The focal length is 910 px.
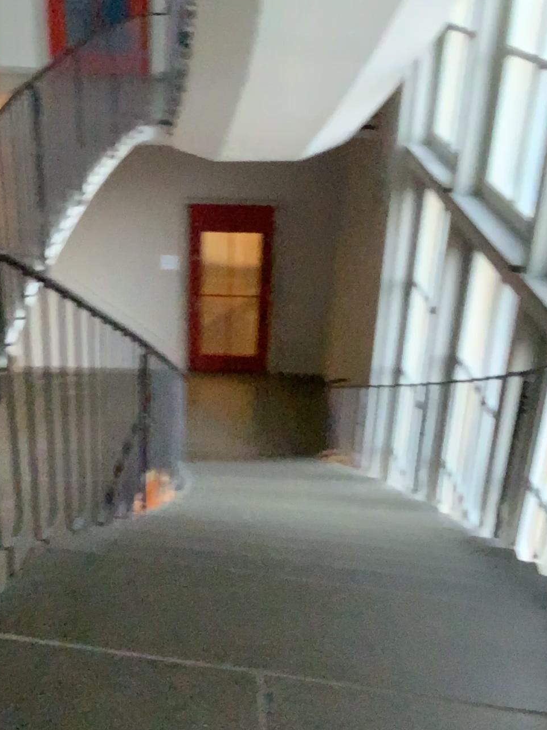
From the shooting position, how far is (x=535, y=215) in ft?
15.4

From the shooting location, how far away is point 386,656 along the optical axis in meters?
2.24

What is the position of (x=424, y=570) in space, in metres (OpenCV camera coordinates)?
(0.48, 0.66, 2.97)

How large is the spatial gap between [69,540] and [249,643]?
0.75 meters

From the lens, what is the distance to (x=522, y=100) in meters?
4.88

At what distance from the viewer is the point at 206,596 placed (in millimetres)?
2416

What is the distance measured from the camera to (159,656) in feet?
7.19

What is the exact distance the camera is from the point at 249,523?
3615mm

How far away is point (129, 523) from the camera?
312 cm

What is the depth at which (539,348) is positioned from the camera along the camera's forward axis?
481cm

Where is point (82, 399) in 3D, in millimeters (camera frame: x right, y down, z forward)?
(-631, 114, 2995)

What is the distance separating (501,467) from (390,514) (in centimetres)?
70

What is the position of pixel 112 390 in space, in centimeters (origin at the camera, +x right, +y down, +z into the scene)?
(-58, 9, 325)

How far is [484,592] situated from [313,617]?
1.96 feet

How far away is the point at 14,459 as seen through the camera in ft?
9.16
